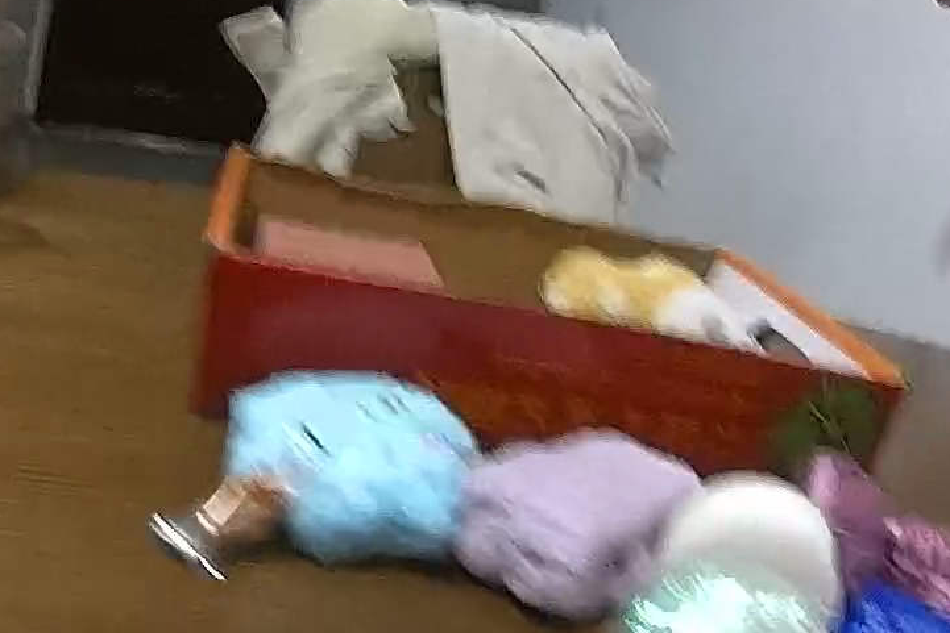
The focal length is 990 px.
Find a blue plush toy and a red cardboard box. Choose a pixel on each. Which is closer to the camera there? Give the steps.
Blue plush toy: pixel (369, 454), depth ≈ 32.4 cm
Red cardboard box: pixel (523, 371), depth ≈ 40.2 cm
Comparison: 32.4 < 40.2
Closer: blue plush toy
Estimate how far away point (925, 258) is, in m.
1.234
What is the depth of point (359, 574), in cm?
31.7
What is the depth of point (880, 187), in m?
1.342
